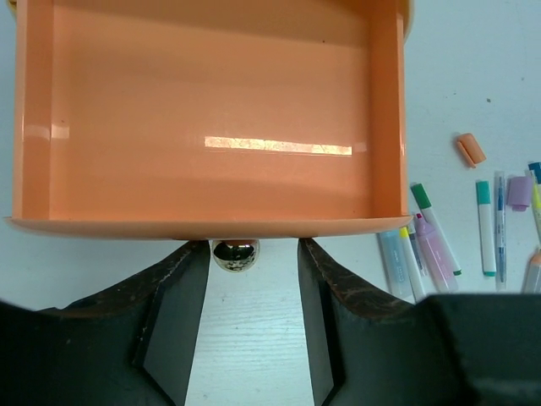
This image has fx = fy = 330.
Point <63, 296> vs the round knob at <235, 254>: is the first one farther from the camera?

yes

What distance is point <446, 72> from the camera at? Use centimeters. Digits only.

44.0

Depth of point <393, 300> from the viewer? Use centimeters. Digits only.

7.9

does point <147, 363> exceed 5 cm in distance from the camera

yes

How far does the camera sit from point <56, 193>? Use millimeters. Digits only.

156

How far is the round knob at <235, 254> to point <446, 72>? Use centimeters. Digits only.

43.4

